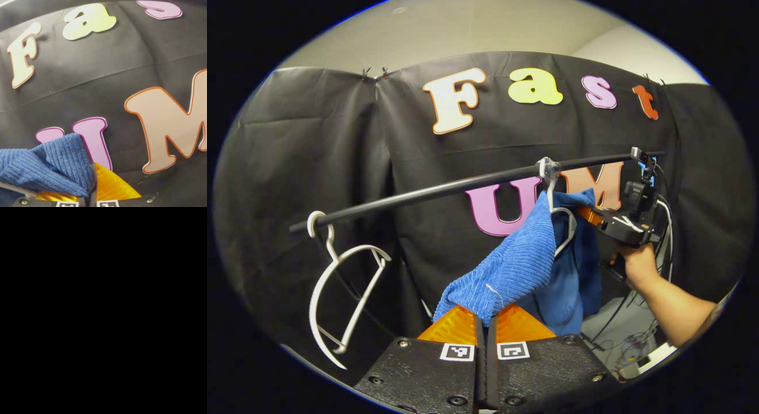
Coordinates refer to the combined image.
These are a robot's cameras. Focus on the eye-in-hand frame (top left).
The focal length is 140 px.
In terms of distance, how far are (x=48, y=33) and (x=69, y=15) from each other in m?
0.143

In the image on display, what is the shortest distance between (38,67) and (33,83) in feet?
0.256

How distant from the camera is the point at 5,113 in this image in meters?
0.528

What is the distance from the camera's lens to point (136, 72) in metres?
0.411

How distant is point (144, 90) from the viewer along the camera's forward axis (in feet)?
1.240

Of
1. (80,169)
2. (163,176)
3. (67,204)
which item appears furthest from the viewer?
(163,176)

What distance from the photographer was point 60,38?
497 millimetres

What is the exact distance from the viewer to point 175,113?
14.35 inches

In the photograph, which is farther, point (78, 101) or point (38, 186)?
point (78, 101)

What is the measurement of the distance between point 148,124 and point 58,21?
625 mm

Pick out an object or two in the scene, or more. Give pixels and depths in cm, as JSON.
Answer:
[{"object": "blue garment", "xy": [13, 163], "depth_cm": 8.3}]

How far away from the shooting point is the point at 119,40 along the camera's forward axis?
441 millimetres

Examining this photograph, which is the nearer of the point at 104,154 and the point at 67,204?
the point at 67,204

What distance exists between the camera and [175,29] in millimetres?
404

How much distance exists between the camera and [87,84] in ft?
1.452

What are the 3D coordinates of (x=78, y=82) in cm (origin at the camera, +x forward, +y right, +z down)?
(45.1, -8.2, -8.1)

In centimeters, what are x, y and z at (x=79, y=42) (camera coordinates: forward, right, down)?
(47.4, -8.5, -26.6)

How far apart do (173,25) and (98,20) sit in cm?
30.8
